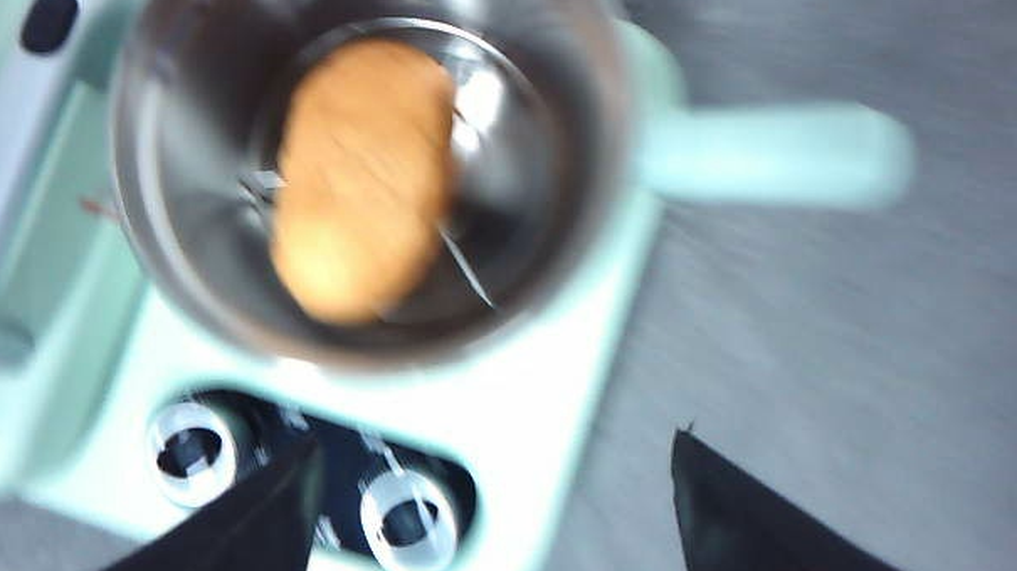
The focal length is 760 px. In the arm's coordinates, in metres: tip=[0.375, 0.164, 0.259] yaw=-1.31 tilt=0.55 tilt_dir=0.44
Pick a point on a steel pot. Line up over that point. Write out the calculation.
Steel pot: pixel (177, 96)
Spot straight below the gripper: (538, 432)
Gap right in the picture ≈ -0.102 m
Gap up in the picture ≈ 0.098 m
Picture right, in the arm's axes = (cos(yaw), sin(yaw)) = (cos(-1.31), sin(-1.31)) = (0.258, -0.966)
Picture up, in the arm's axes = (-sin(yaw), cos(yaw)) = (0.966, 0.258)
Move = gap right × picture right + gap up × picture up = -0.102 × (0.258, -0.966) + 0.098 × (0.966, 0.258) = (0.068, 0.124) m
New position = tip + move = (0.375, 0.164) + (0.068, 0.124) = (0.443, 0.288) m
Length of the move = √(0.068² + 0.124²) = 0.141 m
Lined up before moving (within 0.02 m)? 0.141 ≥ 0.02, so no
